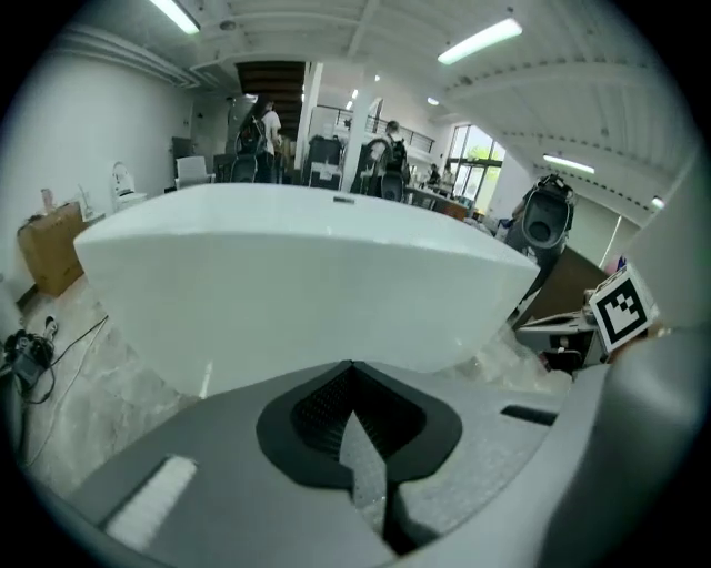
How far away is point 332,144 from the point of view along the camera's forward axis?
7.818 feet

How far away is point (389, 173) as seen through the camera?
79.32 inches

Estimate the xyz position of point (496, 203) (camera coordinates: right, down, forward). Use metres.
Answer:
(4.875, -2.654, 4.445)

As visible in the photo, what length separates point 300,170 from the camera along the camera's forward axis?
2.620 meters

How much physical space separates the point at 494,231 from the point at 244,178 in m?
6.510

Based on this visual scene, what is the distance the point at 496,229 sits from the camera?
14.404ft

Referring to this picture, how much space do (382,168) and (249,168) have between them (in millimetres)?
1641

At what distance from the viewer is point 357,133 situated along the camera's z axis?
2165mm

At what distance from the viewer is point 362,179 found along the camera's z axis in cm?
237.1

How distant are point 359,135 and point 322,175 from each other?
3.214 feet

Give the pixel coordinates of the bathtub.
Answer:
(300,276)

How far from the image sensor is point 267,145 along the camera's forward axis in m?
1.403

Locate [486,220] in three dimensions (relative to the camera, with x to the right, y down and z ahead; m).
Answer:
(4.619, -2.121, 4.804)

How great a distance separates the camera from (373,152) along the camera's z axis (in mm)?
1970
